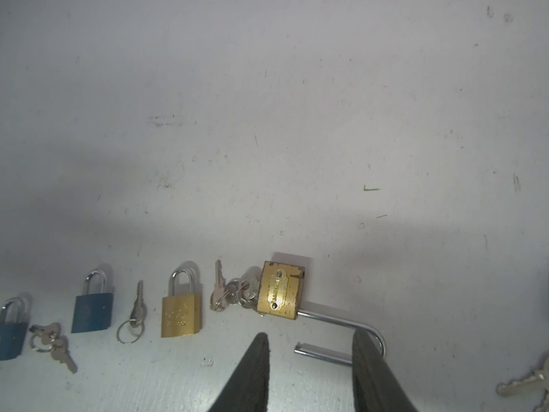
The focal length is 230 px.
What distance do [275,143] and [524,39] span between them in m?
0.190

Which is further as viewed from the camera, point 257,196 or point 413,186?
point 257,196

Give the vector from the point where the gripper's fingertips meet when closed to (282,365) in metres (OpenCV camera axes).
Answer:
(-0.007, 0.037, 0.047)

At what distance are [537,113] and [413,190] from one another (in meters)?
0.092

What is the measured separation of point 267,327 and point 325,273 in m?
0.050

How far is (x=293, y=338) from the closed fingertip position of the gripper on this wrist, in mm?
54

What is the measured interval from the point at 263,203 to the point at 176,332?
0.099 meters

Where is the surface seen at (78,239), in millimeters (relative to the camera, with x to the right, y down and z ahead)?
(-164, 28, 219)

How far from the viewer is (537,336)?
0.324 feet

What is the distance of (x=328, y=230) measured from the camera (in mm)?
151

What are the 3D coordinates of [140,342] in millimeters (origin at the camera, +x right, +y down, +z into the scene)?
(-94, 92, 172)

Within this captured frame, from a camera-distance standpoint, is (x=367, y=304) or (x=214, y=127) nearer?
(x=367, y=304)

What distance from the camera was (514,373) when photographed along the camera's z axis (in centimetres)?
9.8

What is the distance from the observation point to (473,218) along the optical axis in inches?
4.90

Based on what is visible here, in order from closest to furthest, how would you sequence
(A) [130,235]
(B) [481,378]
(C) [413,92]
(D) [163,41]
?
1. (B) [481,378]
2. (C) [413,92]
3. (A) [130,235]
4. (D) [163,41]

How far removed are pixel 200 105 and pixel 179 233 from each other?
111 mm

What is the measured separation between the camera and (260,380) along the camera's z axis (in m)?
0.075

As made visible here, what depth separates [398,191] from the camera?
0.473 ft

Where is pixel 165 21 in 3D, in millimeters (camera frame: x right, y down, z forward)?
(-113, -183, 274)

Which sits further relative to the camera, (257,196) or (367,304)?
(257,196)

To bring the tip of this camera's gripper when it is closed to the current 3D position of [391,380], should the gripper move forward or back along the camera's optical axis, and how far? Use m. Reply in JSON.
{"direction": "back", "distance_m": 0.035}

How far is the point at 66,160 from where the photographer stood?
0.831 feet

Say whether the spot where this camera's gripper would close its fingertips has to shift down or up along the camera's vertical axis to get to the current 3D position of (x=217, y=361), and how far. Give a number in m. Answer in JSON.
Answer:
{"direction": "down", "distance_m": 0.040}

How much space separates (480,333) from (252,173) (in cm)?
17.2

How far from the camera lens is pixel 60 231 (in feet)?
0.746

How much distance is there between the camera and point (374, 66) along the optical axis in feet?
0.582

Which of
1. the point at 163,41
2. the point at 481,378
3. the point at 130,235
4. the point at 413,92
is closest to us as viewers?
the point at 481,378
